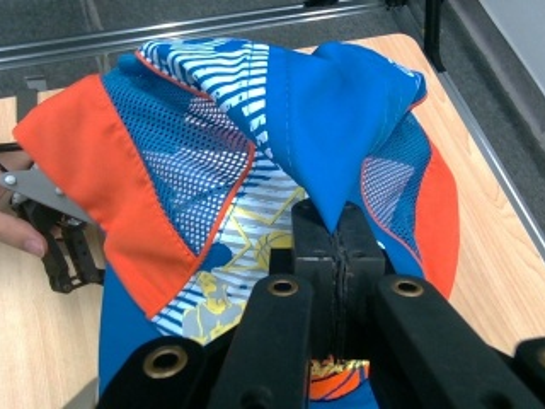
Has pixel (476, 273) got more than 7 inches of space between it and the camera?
yes
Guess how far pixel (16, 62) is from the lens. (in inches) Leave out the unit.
45.8
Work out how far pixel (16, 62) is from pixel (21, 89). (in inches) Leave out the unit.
4.0
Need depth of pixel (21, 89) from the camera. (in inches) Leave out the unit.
44.7
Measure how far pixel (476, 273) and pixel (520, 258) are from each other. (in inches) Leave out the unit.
2.7
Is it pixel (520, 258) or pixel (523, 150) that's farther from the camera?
pixel (523, 150)
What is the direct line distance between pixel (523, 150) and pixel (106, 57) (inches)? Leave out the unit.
57.5
